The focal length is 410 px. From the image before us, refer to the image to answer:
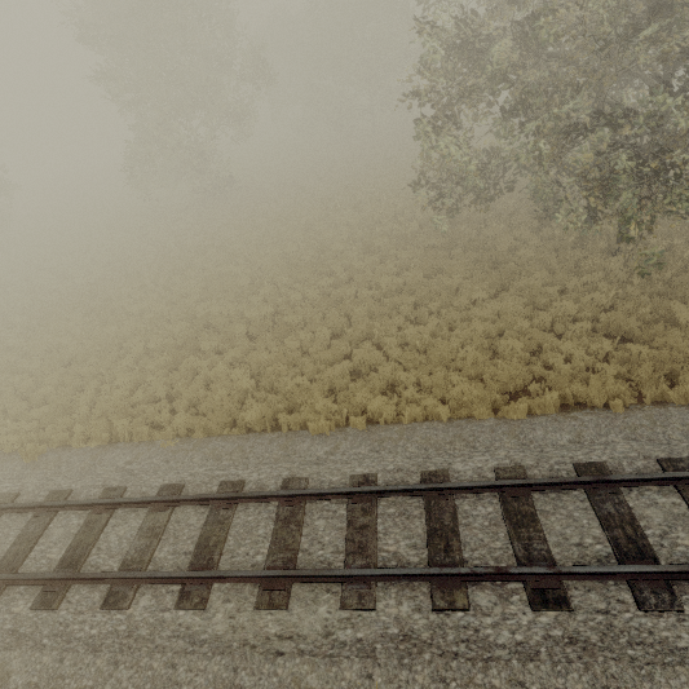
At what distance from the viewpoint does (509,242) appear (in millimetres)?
15971

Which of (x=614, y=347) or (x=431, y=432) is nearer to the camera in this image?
(x=431, y=432)

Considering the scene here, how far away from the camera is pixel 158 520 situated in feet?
26.7

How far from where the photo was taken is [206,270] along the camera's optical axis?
1966cm

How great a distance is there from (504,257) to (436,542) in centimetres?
1136

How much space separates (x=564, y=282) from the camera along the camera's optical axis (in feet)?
44.0

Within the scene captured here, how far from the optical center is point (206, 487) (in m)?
8.66

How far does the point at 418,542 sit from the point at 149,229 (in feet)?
92.0

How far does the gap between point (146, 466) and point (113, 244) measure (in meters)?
20.6

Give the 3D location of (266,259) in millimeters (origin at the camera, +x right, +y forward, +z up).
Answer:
(-3645, 19519, 3973)

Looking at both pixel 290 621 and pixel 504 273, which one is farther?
pixel 504 273

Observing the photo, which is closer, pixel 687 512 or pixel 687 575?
pixel 687 575

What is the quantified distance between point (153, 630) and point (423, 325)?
1042cm

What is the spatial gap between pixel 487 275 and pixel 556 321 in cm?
281

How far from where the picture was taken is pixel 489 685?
530 centimetres

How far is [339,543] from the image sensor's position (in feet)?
23.4

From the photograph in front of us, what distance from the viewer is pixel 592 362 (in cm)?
1051

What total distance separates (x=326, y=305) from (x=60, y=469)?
925 cm

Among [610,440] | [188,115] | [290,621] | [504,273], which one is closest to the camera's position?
[290,621]

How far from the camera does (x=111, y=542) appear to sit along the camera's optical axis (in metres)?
7.95

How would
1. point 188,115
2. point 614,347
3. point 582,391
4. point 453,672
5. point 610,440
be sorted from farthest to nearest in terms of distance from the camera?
point 188,115, point 614,347, point 582,391, point 610,440, point 453,672

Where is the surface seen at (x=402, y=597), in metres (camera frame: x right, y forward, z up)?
(0.89, 6.22, -3.89)
